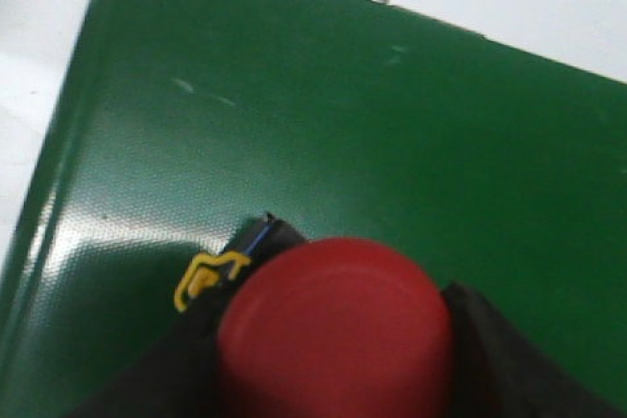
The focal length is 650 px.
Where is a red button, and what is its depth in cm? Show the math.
Position in the image: (334, 337)
Endpoints: (219, 367), (451, 367)
Apparent size = 451 - 219 = 232 px
Real size ≈ 3.9 cm
Depth = focal length · real size / apparent size = 650 · 3.9 / 232 = 10.9 cm
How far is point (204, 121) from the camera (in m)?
0.172
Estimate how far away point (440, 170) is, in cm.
18.7
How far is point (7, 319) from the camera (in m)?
0.156
